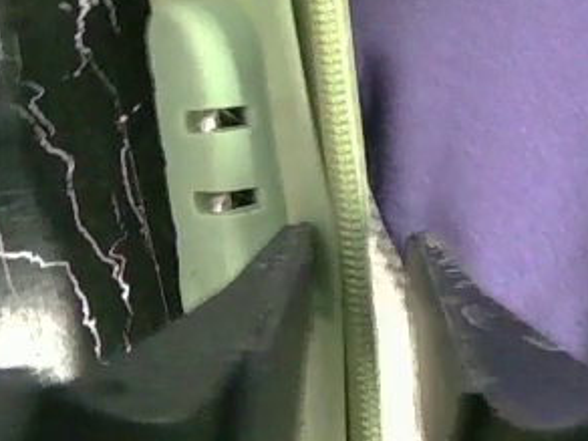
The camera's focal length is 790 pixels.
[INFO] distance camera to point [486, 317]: 9.7 cm
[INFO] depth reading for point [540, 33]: 17.4 cm
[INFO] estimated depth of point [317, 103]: 14.0 cm
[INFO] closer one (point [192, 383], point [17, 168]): point [192, 383]
